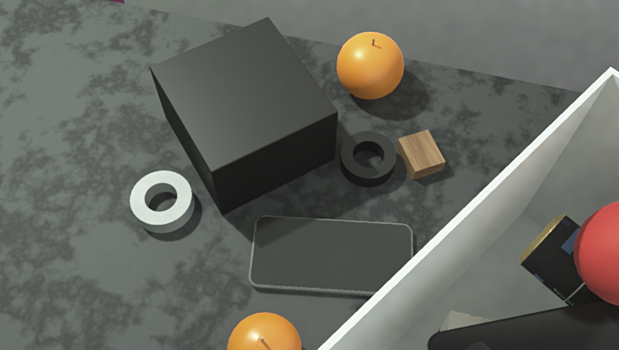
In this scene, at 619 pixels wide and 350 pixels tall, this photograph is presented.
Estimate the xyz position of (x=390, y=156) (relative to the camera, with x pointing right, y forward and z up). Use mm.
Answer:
(82, 654, 19)

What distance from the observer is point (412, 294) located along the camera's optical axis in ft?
1.49

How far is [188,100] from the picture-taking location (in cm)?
60.4

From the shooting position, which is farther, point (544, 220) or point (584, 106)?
point (544, 220)

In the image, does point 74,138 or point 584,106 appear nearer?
point 584,106

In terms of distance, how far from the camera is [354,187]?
2.158ft

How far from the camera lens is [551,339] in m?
0.46

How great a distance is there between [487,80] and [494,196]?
1.079ft

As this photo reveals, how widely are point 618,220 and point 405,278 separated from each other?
156mm

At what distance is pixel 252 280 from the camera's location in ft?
1.97

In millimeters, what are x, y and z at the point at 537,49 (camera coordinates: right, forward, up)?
(392, 1114, 216)

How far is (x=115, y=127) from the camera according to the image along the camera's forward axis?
69.3cm

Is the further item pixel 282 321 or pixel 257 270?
pixel 257 270

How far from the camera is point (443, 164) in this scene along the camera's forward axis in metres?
0.66

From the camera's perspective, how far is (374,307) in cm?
37.2

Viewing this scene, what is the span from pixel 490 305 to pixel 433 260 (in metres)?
0.20

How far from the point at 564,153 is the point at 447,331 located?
192mm
